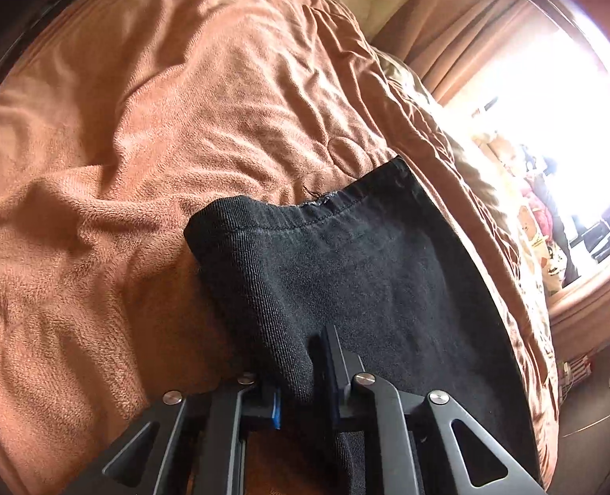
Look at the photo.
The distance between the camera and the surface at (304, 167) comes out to 19.7cm.
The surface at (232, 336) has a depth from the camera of 9.3cm.
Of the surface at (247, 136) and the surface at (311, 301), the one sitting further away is the surface at (247, 136).
